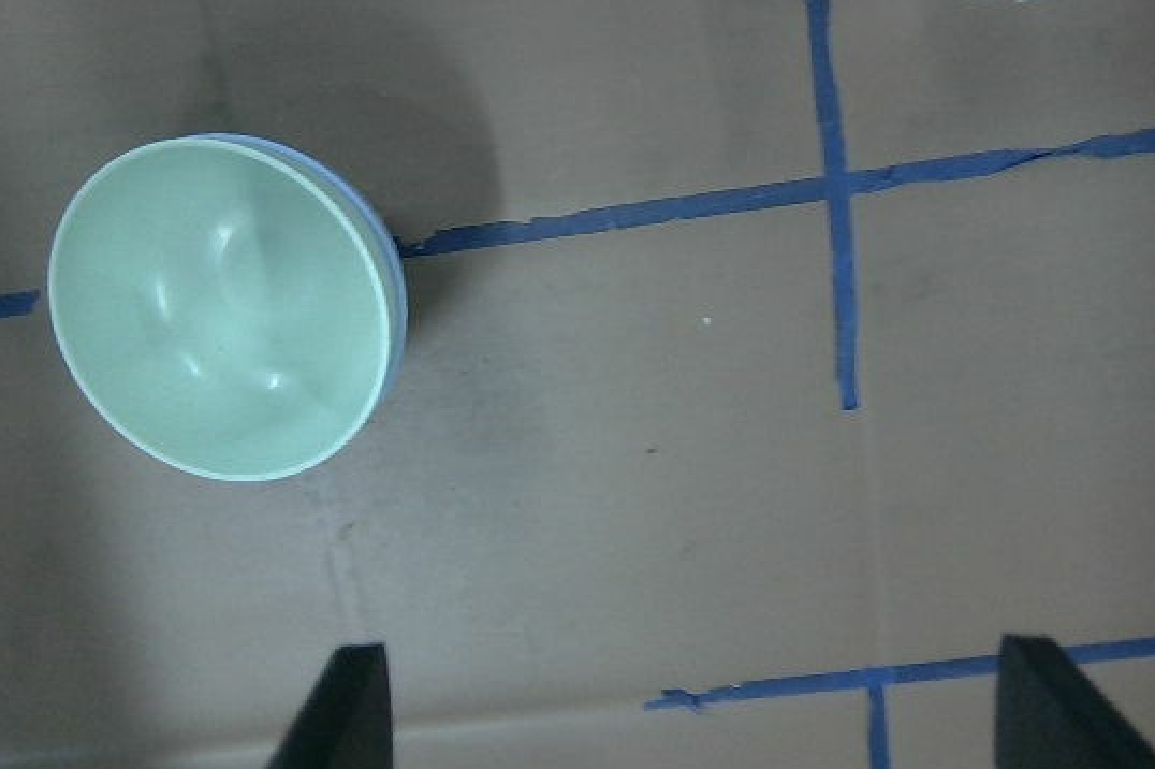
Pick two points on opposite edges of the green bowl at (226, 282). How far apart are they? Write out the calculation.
Real size ~ 13.6 cm
Edges: (50, 308), (404, 308)
Size in the image = 404 - 50 = 354 px
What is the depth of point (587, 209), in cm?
42.4
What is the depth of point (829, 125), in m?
0.412
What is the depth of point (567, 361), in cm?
44.1
